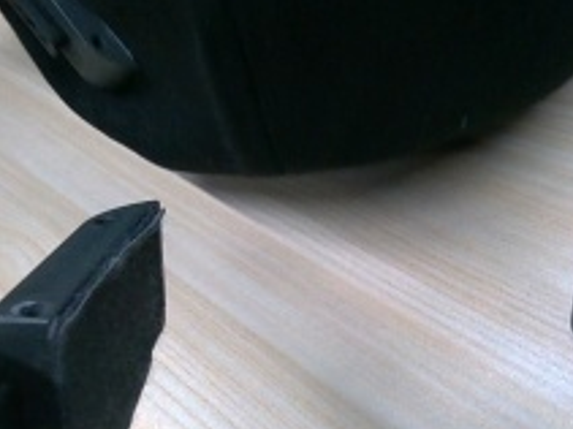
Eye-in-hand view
cap (x, y):
(x=348, y=17)
the point at (x=324, y=403) depth value:
15.4 centimeters
